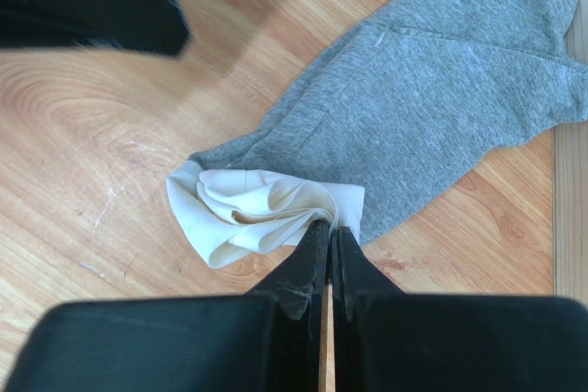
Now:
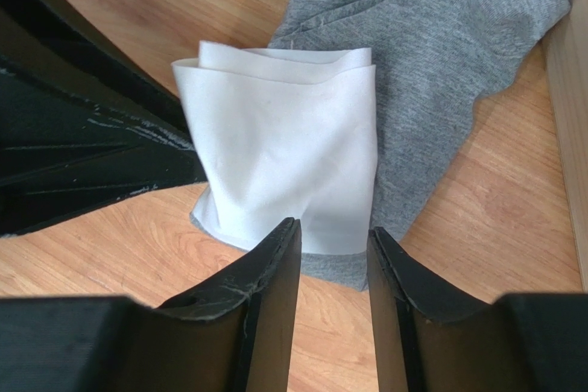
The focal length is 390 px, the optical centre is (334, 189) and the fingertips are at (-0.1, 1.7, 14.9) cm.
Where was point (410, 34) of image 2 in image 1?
[468, 78]
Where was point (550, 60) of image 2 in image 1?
[563, 127]
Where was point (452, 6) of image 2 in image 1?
[507, 76]
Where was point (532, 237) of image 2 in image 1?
[526, 256]
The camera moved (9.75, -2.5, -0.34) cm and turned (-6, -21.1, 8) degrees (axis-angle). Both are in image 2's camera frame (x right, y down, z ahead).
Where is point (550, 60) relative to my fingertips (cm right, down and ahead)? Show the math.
Same point in image 1: (563, 127)
Lens distortion: small
Corrected for the turn = (563, 127) rotated by (6, 21.1, -8) degrees = (817, -7)
Shift in x = 817 − 550 = 267 px
Pixels from centre = 817 − 334 = 483 px
Depth = (focal length × move right − pixels from centre × move ahead) ÷ shift = (390 × 9.75 − 483 × (-0.34)) ÷ 267 = (3802.5 − (-164.22)) ÷ 267 = 3966.72 ÷ 267 = 14.9 cm
Right of the camera = (x − centre x) × depth ÷ focal length = (550 − 334) × 14.9 ÷ 390 = 8.3 cm
Down from the camera = (y − centre y) × depth ÷ focal length = (60 − 189) × 14.9 ÷ 390 = -4.9 cm
Offset = (right, down, depth) − fingertips = (8.3, -4.9, 14.9) − (-0.1, 1.7, 14.9) = (8.4, -6.6, 0.0) cm
Is that point where the fingertips would close? no
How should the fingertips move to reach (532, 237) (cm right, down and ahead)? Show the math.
Same point in image 1: (526, 256)
Lens distortion: small
Corrected for the turn = (526, 256) rotated by (6, 21.1, -8) degrees = (760, 181)
Shift in x = 760 − 532 = 228 px
Pixels from centre = 760 − 334 = 426 px
Depth = (focal length × move right − pixels from centre × move ahead) ÷ shift = (390 × 9.75 − 426 × (-0.34)) ÷ 228 = (3802.5 − (-144.84)) ÷ 228 = 3947.34 ÷ 228 = 17.3 cm
Right of the camera = (x − centre x) × depth ÷ focal length = (532 − 334) × 17.3 ÷ 390 = 8.8 cm
Down from the camera = (y − centre y) × depth ÷ focal length = (237 − 189) × 17.3 ÷ 390 = 2.1 cm
Offset = (right, down, depth) − fingertips = (8.8, 2.1, 17.3) − (-0.1, 1.7, 14.9) = (8.9, 0.4, 2.4) cm
Is that point where the fingertips would close? no
